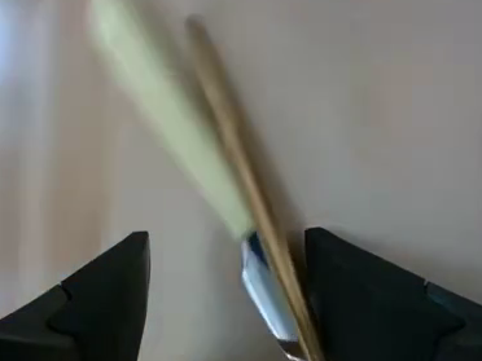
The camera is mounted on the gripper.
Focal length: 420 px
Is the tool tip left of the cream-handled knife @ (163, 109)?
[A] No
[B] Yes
A
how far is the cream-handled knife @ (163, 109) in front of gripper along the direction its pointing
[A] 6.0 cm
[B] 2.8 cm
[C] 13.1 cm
B
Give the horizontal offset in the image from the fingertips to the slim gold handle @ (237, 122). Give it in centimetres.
0.3 cm right.
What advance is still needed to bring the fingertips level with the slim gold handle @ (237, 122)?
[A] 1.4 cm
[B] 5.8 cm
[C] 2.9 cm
A
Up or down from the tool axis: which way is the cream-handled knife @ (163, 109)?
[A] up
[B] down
A
